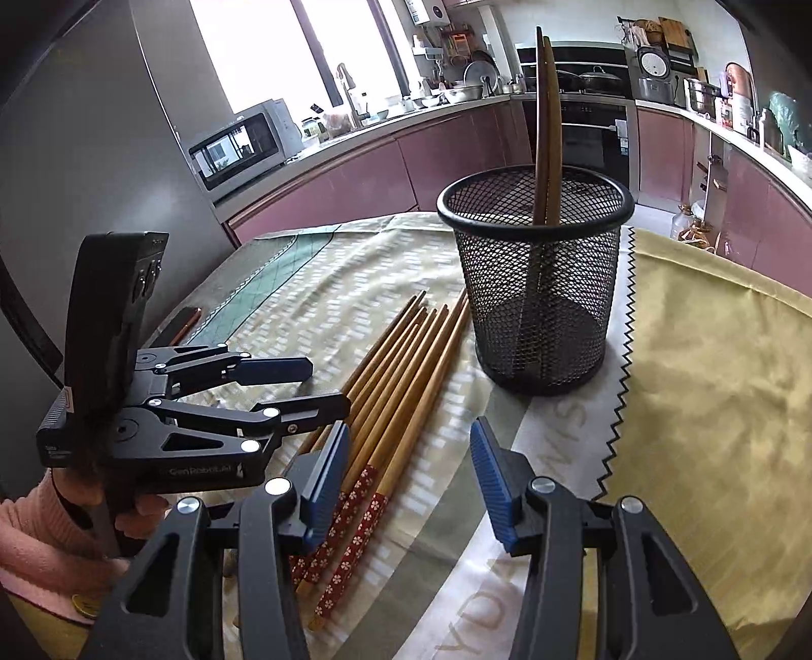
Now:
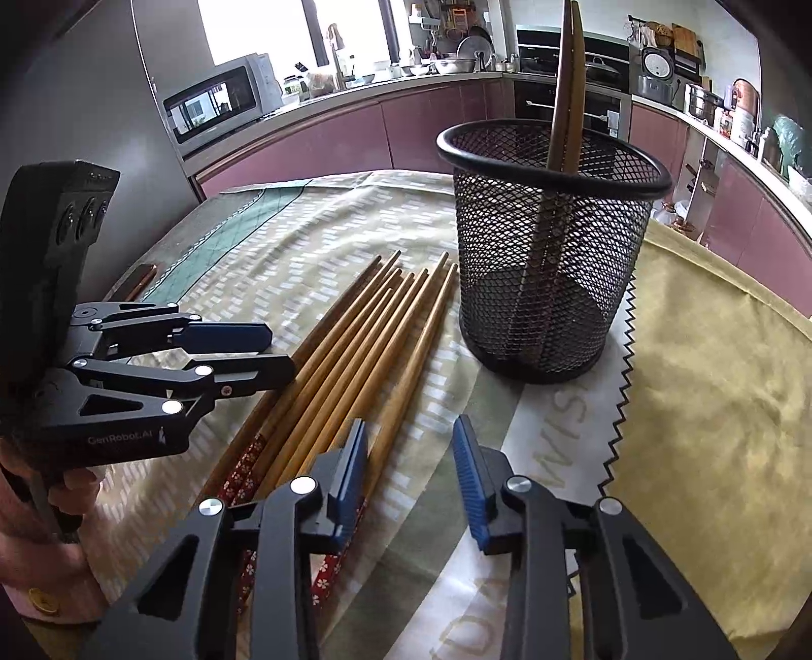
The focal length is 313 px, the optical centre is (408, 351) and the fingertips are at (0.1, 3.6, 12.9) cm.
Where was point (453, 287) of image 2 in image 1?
[468, 319]
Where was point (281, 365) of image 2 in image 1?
[338, 402]
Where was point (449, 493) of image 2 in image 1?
[468, 492]
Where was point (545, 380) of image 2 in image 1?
[549, 392]
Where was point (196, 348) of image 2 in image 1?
[246, 381]
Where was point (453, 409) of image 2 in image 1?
[470, 422]
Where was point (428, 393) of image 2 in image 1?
[448, 409]
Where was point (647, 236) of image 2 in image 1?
[645, 250]
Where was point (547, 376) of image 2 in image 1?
[550, 389]
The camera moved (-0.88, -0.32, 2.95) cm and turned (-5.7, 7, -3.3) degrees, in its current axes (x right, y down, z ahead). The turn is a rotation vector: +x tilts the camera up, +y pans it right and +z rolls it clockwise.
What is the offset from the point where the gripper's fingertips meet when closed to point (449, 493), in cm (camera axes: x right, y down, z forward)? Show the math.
Match in image 1: (468, 492)
Lens distortion: small
Corrected for the turn = (468, 492) rotated by (5.7, -7, 3.3) degrees = (421, 456)
Disparity in y = 456 - 493 = -37 px
Pixels from centre = 456 - 351 = 105 px
Depth = (focal length * move down - pixels from centre * move ahead) / disparity = (313 * (-0.32) - 105 * 2.95) / (-37) = (-100.16 - 309.75) / (-37) = -409.91 / (-37) = 11.1 cm
Right of the camera: about 1.6 cm
Down from the camera: about 5.5 cm
From the fingertips = (right, down, depth) - fingertips = (1.6, 5.5, 11.1) - (0.1, 3.6, 12.9) = (1.5, 1.9, -1.8) cm
Between the fingers? maybe
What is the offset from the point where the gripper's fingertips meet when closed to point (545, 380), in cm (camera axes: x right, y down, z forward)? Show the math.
Match in image 1: (549, 392)
Lens distortion: small
Corrected for the turn = (549, 392) rotated by (5.7, -7, 3.3) degrees = (503, 366)
Disparity in x = 503 - 545 = -42 px
Pixels from centre = 503 - 408 = 95 px
Depth = (focal length * move right - pixels from centre * move ahead) / disparity = (313 * (-0.88) - 95 * 2.95) / (-42) = (-275.44 - 280.25) / (-42) = -555.69 / (-42) = 13.2 cm
Right of the camera: about 6.3 cm
Down from the camera: about 1.3 cm
From the fingertips = (right, down, depth) - fingertips = (6.3, 1.3, 13.2) - (0.1, 3.6, 12.9) = (6.2, -2.3, 0.3) cm
Between the fingers? no
